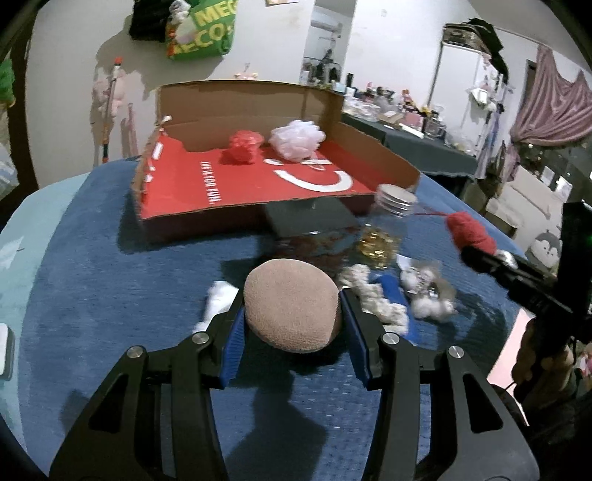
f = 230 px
Question: Is the spot at pixel (x=481, y=212) more than 800 millimeters from where the picture was taken? Write 1 for yes and 0 for no.
Answer: 1

Question: Please report how much more distance separates the camera from the spot at pixel (x=225, y=137) than from the spot at pixel (x=203, y=294). I need it in mm. Use a full sentence.
Answer: From the viewpoint, the spot at pixel (x=225, y=137) is farther than the spot at pixel (x=203, y=294) by approximately 225 millimeters.

Question: Less than 3000 millimeters from the camera: is that where the spot at pixel (x=483, y=212) is? Write 1 for yes and 0 for no.
Answer: 1

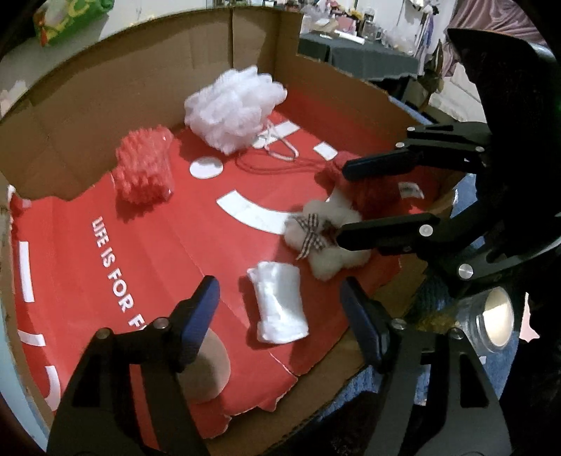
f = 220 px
Question: Is the spot at pixel (x=320, y=366) more than 50 millimeters from where the picture was taken? Write 1 for yes and 0 for no.
Answer: 1

Question: Please report how much more distance separates the camera from the spot at pixel (x=459, y=197) than from the spot at pixel (x=351, y=290). I need it in mm. Use a full sentence.
Answer: From the viewpoint, the spot at pixel (x=459, y=197) is farther than the spot at pixel (x=351, y=290) by approximately 112 millimeters.

Question: Less than 66 millimeters from the camera: is that where the spot at pixel (x=267, y=304) is? Write 1 for yes and 0 for no.
Answer: 0

